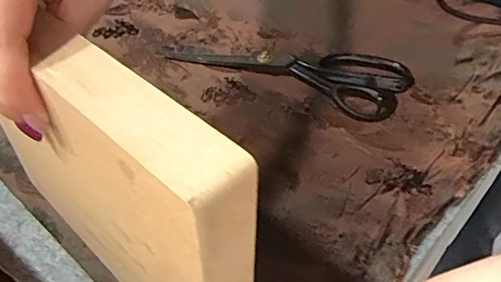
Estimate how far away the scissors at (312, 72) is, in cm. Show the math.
Edge pixels: (160, 51), (405, 91)
Real size parallel to the image plane ≈ 25.4 cm
Size in pixels = √((405 − 160)² + (91 − 51)²) = 248 px
Focal length ≈ 470 px
Depth = focal length × real size / size in pixels = 470 × 25.4 / 248 = 48.1 cm
